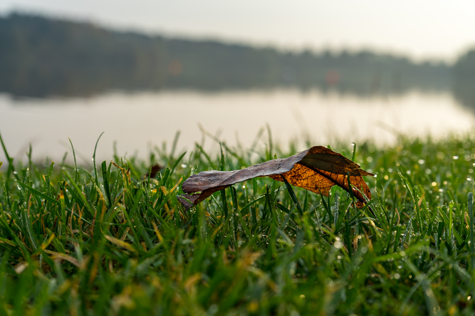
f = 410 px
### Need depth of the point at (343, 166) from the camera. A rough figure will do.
0.24m

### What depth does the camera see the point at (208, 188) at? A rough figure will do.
0.22m

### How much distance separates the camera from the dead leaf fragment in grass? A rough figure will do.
0.24m

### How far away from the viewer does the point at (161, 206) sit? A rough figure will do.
0.24m

